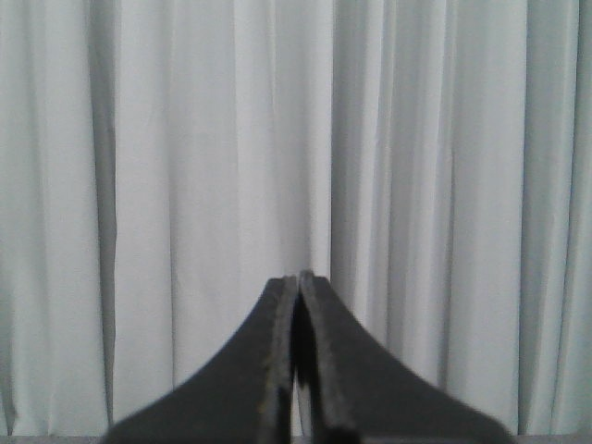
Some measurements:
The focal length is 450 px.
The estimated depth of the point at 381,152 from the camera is 28.3 in.
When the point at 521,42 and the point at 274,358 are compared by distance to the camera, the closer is the point at 274,358.
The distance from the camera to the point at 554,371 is 29.9 in.
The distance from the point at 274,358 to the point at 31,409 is 29.5 in.
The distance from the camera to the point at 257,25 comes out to 26.3 in.
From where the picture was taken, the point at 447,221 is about 29.8 in away.
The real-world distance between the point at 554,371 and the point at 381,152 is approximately 18.4 in.
